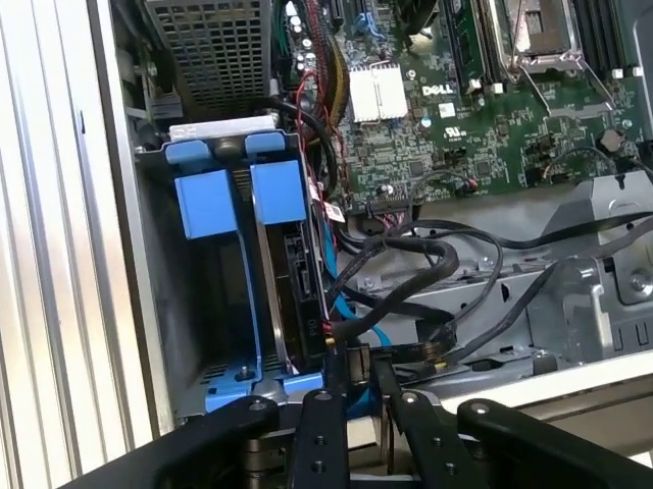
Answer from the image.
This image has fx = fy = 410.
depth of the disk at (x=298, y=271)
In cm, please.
17.0 cm
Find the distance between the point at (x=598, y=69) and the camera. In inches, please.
13.7 in
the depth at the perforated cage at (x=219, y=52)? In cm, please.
20.8 cm
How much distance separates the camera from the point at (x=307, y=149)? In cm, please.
26.5 cm
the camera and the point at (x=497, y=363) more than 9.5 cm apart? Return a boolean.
True
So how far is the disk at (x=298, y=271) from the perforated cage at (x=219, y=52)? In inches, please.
5.0 in
